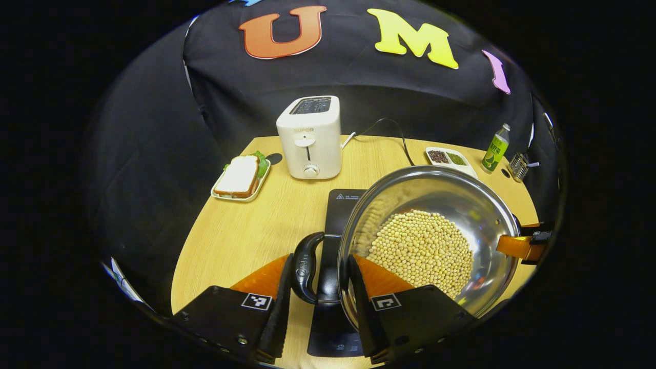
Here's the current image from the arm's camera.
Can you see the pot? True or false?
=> true
